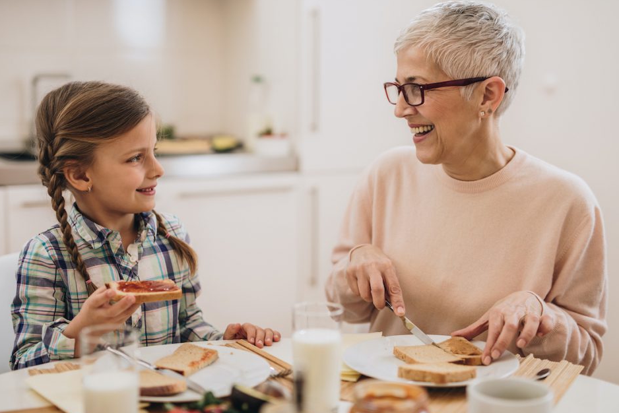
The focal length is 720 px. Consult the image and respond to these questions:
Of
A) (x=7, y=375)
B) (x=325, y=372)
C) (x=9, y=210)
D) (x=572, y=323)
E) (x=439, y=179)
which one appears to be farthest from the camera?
(x=9, y=210)

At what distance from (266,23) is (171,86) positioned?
58cm

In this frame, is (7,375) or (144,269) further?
(144,269)

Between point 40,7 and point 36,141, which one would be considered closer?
point 36,141

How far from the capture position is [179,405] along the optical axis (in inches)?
41.0

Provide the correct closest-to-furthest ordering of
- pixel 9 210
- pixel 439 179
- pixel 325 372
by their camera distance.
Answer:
pixel 325 372 < pixel 439 179 < pixel 9 210

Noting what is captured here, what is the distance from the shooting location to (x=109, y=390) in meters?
0.89

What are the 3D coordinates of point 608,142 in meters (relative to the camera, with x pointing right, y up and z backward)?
(1.04, 0.22, -2.50)

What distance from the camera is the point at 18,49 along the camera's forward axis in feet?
9.94

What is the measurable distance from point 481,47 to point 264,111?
69.7 inches

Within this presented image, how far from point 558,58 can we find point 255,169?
1235mm

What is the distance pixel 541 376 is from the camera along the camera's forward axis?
1136 millimetres

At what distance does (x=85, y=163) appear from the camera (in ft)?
4.90

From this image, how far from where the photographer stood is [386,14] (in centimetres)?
308

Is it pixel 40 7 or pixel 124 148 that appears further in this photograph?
pixel 40 7

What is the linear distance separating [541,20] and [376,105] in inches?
29.5

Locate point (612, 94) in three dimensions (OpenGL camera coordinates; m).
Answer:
(1.04, 0.39, -2.48)

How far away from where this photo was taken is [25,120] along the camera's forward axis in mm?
3065

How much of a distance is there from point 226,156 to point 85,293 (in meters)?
1.48

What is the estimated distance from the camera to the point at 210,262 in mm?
2846

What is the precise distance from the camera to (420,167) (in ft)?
5.76

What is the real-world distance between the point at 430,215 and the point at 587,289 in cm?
38

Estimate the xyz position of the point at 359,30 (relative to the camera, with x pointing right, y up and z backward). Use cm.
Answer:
(21, 74, -302)
